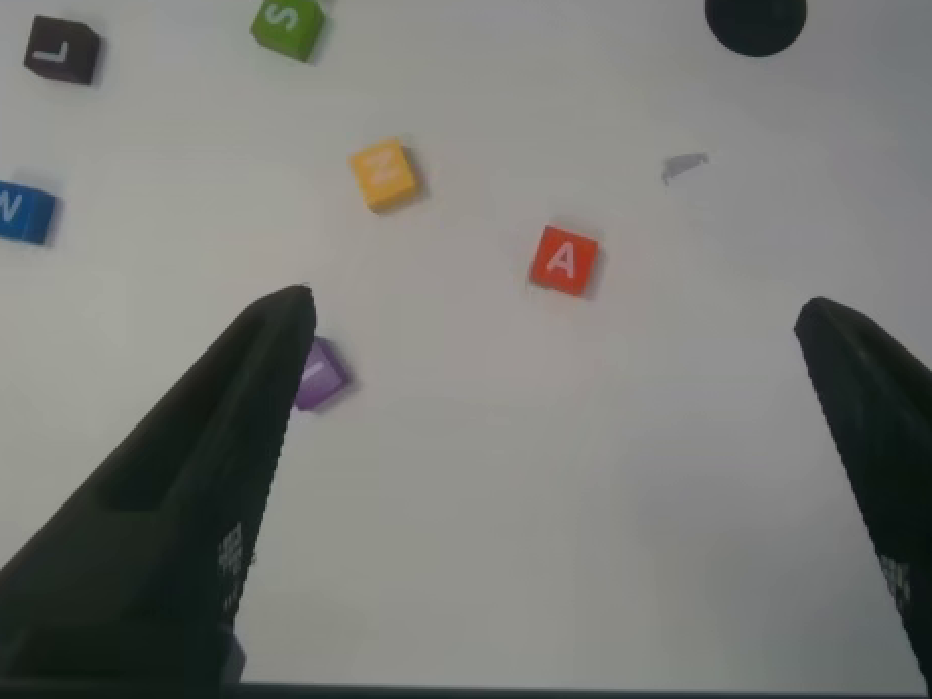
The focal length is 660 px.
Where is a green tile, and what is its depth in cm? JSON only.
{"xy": [290, 19], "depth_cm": 35.8}
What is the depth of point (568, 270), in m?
0.350
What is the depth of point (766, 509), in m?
0.355
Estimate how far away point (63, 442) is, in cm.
35.8
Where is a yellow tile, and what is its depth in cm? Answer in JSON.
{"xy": [379, 165], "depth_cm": 35.3}
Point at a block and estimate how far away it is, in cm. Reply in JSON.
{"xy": [65, 43], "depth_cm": 35.9}
